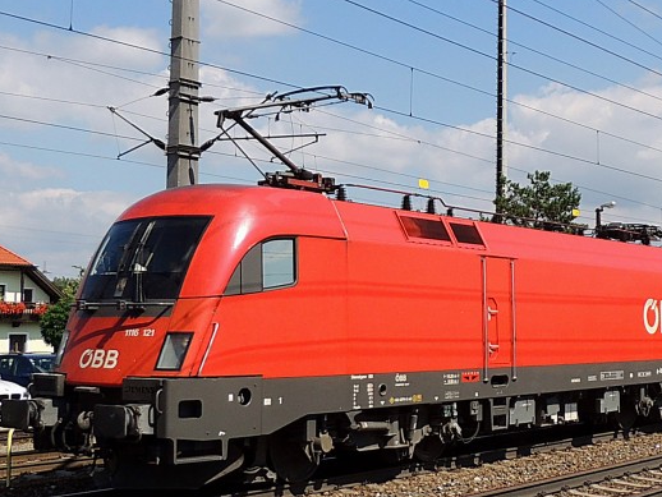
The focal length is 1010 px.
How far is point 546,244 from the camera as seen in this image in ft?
52.0

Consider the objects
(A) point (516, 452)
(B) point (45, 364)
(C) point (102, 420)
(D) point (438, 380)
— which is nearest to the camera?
(C) point (102, 420)

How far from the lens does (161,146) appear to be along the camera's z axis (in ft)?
55.8

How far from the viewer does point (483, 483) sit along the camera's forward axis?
1307 cm

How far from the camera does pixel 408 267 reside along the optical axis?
1317 centimetres

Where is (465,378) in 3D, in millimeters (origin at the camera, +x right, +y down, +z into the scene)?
(1880, 1820, 13952)

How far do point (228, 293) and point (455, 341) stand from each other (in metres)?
3.97

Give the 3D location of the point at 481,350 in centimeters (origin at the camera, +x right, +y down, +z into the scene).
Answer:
(214, 146, 1422)

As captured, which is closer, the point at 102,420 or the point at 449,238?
the point at 102,420

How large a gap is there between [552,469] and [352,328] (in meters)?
4.14

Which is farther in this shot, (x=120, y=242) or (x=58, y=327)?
(x=58, y=327)

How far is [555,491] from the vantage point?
12129 mm

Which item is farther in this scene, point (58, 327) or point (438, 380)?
point (58, 327)

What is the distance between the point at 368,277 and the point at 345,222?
0.74m

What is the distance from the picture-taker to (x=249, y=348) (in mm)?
11175

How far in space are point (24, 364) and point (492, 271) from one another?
16.6m

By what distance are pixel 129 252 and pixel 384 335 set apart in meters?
3.21

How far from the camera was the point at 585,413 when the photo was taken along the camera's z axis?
57.8 ft

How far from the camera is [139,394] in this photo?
1069 cm

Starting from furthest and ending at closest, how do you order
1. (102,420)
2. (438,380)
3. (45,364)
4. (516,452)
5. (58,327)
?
(58,327) → (45,364) → (516,452) → (438,380) → (102,420)

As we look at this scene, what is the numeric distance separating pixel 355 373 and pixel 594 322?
5.97 meters

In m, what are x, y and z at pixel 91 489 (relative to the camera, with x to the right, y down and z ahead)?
(-2.95, 3.02, 13.11)

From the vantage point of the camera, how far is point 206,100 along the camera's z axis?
53.6 ft
